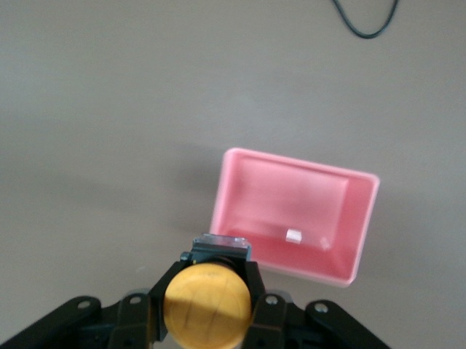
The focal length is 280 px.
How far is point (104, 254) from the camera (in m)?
0.374
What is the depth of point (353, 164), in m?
0.322
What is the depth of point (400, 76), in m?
0.307
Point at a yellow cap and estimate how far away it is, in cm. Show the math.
Location: (207, 298)
Opposite edges: (163, 306), (250, 306)
Size in pixels = 250 - 163 = 87 px
Actual size: about 3.8 cm
Depth = focal length * actual size / size in pixels = 280 * 3.8 / 87 = 12.2 cm
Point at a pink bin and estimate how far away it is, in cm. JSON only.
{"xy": [301, 212], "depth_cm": 33.4}
